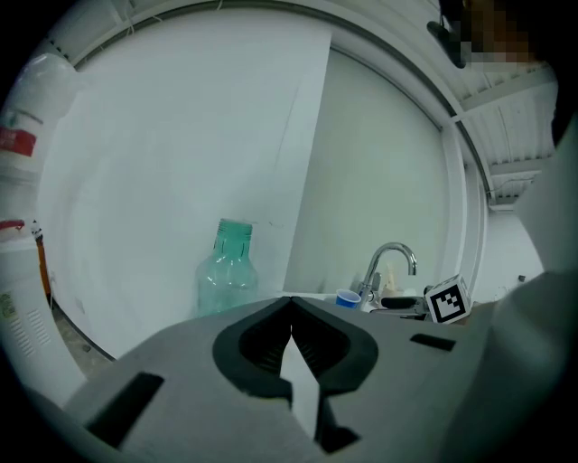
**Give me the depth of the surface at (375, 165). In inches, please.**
roughly 25.2 inches

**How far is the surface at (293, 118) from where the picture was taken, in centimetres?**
roughly 37.1 centimetres

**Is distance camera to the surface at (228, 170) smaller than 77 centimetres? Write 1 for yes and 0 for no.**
1

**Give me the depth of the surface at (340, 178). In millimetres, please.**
roughly 591 millimetres

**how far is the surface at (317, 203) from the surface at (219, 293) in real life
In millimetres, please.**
roughly 488 millimetres

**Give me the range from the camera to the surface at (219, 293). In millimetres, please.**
roughly 205 millimetres

